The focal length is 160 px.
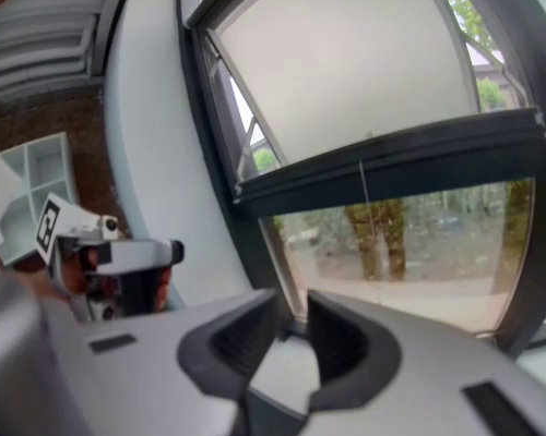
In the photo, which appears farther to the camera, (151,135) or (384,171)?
(151,135)

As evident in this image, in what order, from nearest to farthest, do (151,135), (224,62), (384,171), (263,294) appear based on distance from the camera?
(263,294) < (384,171) < (151,135) < (224,62)

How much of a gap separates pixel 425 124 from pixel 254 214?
50.1cm

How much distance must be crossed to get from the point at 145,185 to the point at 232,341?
0.490m

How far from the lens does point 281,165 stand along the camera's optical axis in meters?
0.732

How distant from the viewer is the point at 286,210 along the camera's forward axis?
458mm

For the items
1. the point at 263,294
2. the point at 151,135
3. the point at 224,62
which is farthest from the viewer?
the point at 224,62

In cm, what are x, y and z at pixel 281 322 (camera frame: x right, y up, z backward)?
(3.2, -48.5, -69.5)

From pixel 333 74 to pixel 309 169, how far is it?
0.407 meters

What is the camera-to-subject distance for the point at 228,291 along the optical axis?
559 millimetres

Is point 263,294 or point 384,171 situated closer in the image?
point 263,294

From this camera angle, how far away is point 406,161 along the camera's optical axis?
0.237 metres

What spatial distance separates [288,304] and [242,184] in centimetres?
60.3

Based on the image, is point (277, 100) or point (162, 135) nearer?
point (162, 135)

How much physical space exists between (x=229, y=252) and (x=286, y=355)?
54.8 cm

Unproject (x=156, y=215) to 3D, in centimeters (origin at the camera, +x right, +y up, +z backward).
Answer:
(-32.5, 0.5, -41.3)

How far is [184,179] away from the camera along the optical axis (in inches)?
19.03

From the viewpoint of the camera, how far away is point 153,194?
0.410 m

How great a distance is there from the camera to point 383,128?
458 millimetres

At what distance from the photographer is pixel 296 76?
49.0 centimetres

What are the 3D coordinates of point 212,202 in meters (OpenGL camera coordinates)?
(-0.210, 0.054, -0.554)

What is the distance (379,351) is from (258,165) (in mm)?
744

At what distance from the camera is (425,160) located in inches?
8.48
